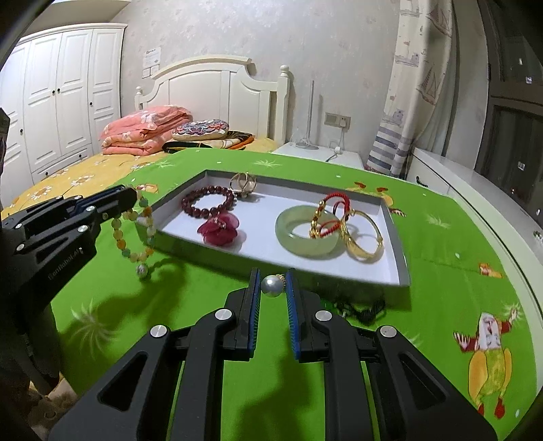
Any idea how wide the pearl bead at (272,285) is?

roughly 14 mm

